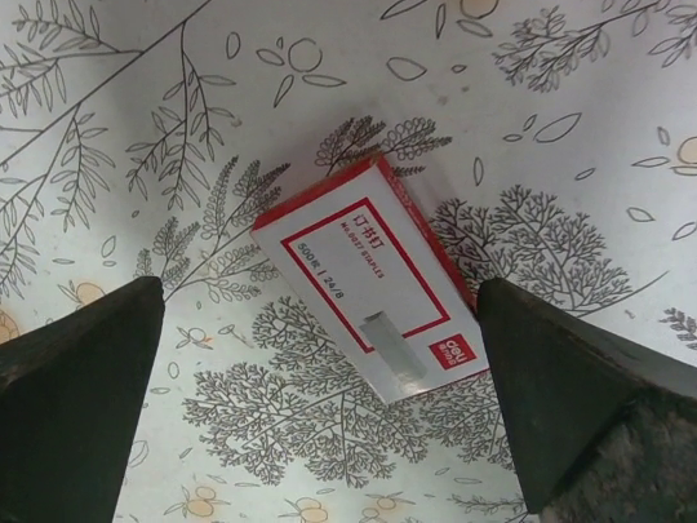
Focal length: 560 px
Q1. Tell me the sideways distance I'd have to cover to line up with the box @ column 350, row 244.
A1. 0.8 centimeters to the right.

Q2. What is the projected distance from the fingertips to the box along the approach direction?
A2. Roughly 0.6 centimeters.

